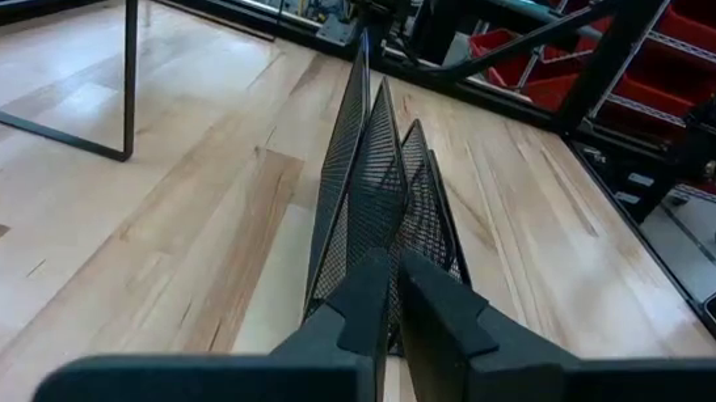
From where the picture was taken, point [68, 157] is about 28.6 centimetres away.
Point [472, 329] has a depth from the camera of 6.6 centimetres.
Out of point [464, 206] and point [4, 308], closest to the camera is point [4, 308].
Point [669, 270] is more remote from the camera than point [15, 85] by 15.3 centimetres.
